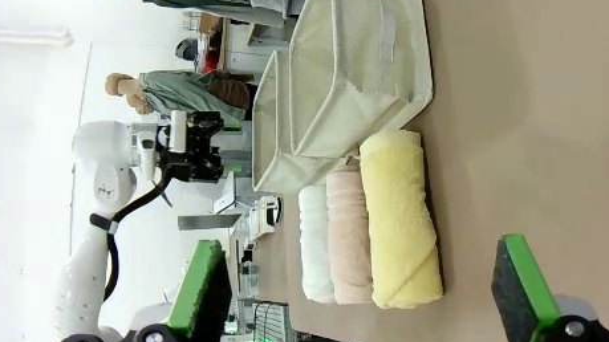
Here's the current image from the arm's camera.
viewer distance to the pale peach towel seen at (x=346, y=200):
72 cm
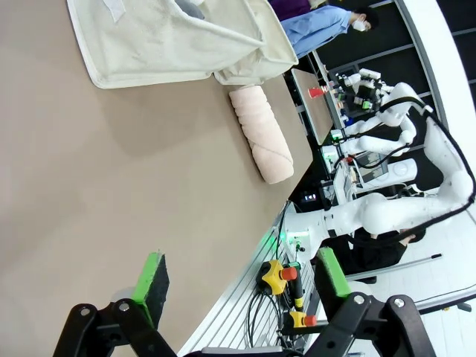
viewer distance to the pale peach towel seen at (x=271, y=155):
55 cm
